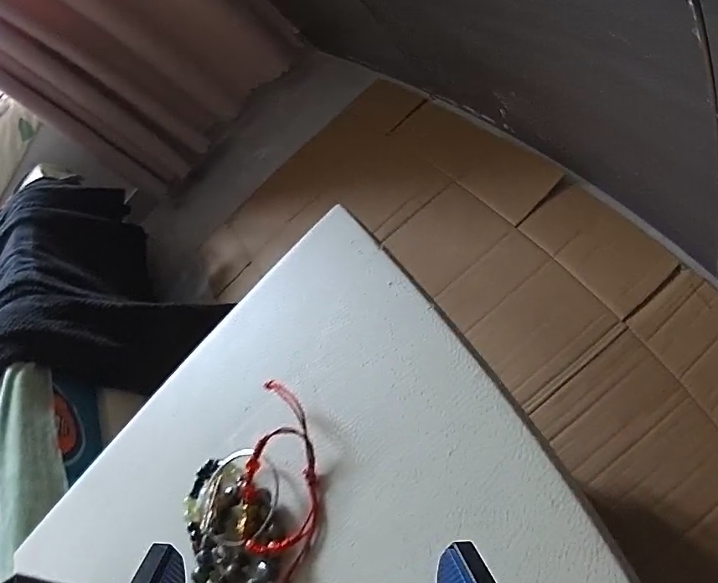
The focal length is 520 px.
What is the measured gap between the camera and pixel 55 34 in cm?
108.9

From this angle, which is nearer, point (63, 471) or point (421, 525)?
point (421, 525)

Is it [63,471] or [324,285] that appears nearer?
[324,285]

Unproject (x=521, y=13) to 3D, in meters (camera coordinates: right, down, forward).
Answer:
(0.194, -0.341, 0.532)

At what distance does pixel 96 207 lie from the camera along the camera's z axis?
3.572 ft

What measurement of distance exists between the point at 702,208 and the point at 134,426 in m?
0.608

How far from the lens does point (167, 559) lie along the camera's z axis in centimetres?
9.3

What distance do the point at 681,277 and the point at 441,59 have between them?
0.537 m

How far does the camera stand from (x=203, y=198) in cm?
143.1

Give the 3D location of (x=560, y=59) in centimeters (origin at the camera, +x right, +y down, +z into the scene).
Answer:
(24.0, -29.1, 54.5)

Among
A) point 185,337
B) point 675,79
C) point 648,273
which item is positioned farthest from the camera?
point 185,337

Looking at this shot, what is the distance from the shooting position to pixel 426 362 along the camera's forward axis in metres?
0.218

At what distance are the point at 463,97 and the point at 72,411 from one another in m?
0.854

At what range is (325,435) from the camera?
0.229m

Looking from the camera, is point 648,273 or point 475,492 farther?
point 648,273

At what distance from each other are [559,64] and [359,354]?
50.9 cm

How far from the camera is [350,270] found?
0.273 m

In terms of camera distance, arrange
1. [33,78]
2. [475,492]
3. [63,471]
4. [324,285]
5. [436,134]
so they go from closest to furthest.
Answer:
1. [475,492]
2. [324,285]
3. [63,471]
4. [436,134]
5. [33,78]

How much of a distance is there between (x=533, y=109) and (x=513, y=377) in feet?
1.323

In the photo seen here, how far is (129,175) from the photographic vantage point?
1.399m

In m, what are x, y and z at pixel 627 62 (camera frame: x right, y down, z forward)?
(0.269, -0.248, 0.437)

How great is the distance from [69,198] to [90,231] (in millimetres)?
122

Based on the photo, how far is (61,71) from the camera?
3.734 ft
